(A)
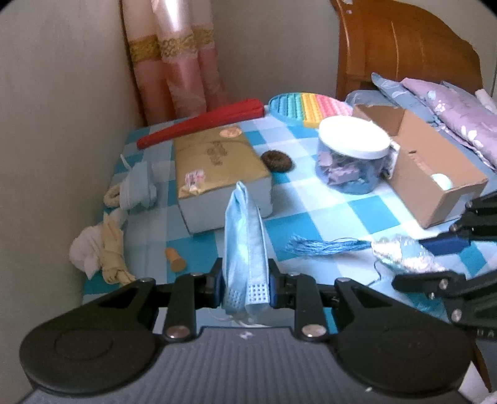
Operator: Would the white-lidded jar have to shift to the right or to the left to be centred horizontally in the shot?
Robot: Left
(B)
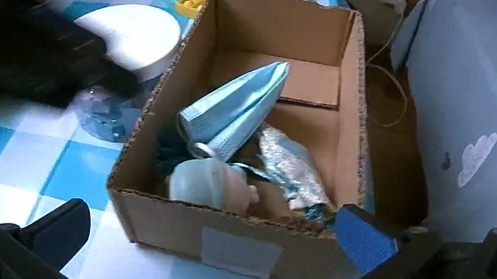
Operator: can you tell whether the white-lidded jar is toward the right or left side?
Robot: Left
